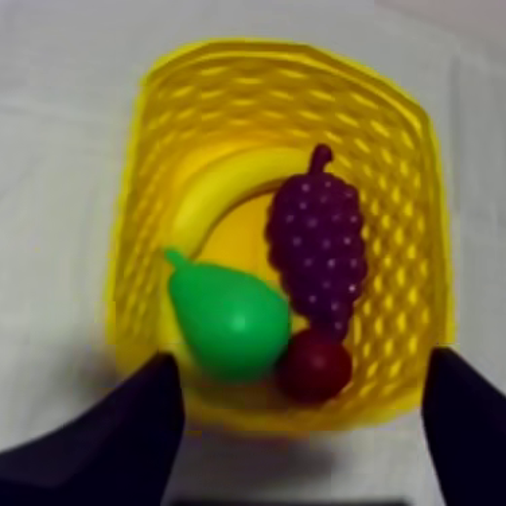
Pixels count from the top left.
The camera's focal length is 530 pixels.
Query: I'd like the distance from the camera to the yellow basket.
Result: ~32.0 cm
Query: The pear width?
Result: ~6.2 cm
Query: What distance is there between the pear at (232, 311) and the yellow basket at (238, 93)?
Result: ~14.5 cm
